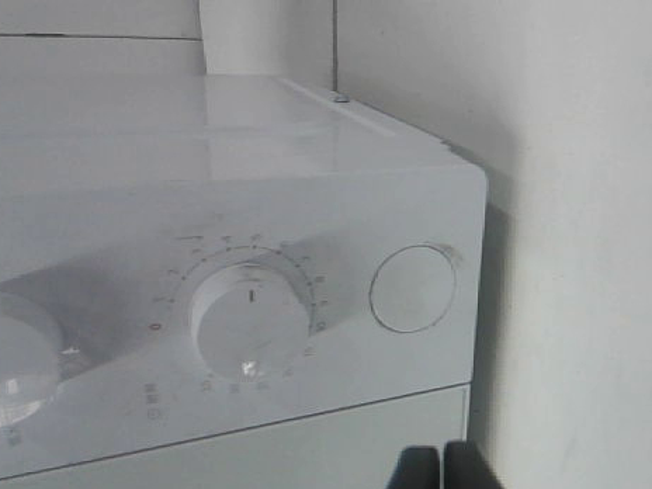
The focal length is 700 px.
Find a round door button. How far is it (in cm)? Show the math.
Position in the image: (412, 288)
Edges: (412, 246), (412, 332)
Size in the image = 332 - 246 = 86 px
Actual size: about 3.4 cm
Distance from the camera = focal length * actual size / size in the image = 700 * 3.4 / 86 = 27.7 cm
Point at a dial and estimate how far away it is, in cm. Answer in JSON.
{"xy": [249, 323], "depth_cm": 22.7}
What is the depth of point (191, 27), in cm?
89.7
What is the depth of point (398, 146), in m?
0.28
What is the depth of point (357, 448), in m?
0.29
